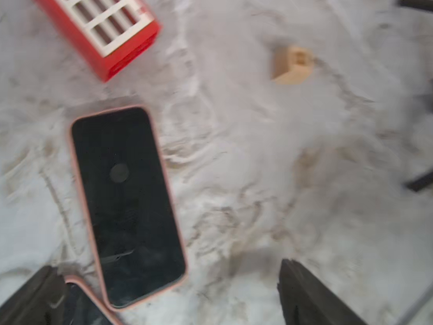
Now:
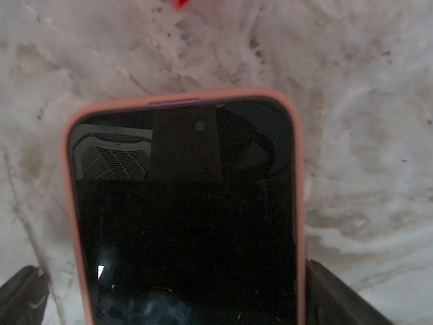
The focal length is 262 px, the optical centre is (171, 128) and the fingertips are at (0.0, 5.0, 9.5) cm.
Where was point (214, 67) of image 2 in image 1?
[120, 101]
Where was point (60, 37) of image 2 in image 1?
[59, 96]
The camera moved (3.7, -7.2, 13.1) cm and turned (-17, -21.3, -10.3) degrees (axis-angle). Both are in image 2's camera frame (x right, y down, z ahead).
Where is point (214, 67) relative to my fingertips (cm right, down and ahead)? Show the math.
Match in image 1: (120, 101)
Lens distortion: small
Corrected for the turn = (120, 101) rotated by (17, 21.3, 10.3) degrees = (232, 16)
Shift in y = 16 - 67 = -51 px
Pixels from centre = 16 - 128 = -112 px
Depth = (focal length * move down - pixels from centre * move ahead) / shift = (262 * (-7.2) - (-112) * 13.1) / (-51) = (-1886.4 - (-1467.2)) / (-51) = -419.2 / (-51) = 8.2 cm
Right of the camera = (x - centre x) * depth / focal length = (214 - 171) * 8.2 / 262 = 1.3 cm
Down from the camera = (y - centre y) * depth / focal length = (67 - 128) * 8.2 / 262 = -1.9 cm
From the fingertips = (right, down, depth) - fingertips = (1.3, -1.9, 8.2) - (0.0, 5.0, 9.5) = (1.3, -6.9, -1.3) cm
If I closed now, would that point be between the fingertips? no
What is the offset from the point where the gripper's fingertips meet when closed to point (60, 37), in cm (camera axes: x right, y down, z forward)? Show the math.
Match in image 1: (59, 96)
Lens distortion: small
Corrected for the turn = (59, 96) rotated by (17, 21.3, 10.3) degrees = (172, 6)
Shift in x = 172 - 60 = 112 px
Pixels from centre = 172 - 171 = 1 px
Depth = (focal length * move right - pixels from centre * move ahead) / shift = (262 * 3.7 - 1 * 13.1) / 112 = (969.4 - 13.1) / 112 = 956.3 / 112 = 8.5 cm
Right of the camera ≈ -3.6 cm
Down from the camera ≈ -2.8 cm
From the fingertips = (right, down, depth) - fingertips = (-3.6, -2.8, 8.5) - (0.0, 5.0, 9.5) = (-3.6, -7.8, -1.0) cm
If I closed now, would that point be between the fingertips? no
